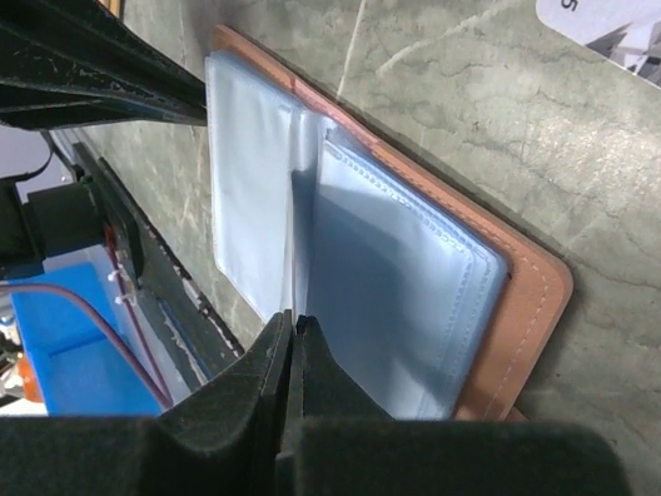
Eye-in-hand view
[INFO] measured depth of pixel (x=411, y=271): 135 mm
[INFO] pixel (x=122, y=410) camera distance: 621 mm
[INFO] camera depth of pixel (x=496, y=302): 116 mm
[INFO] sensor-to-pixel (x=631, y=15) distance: 73 mm
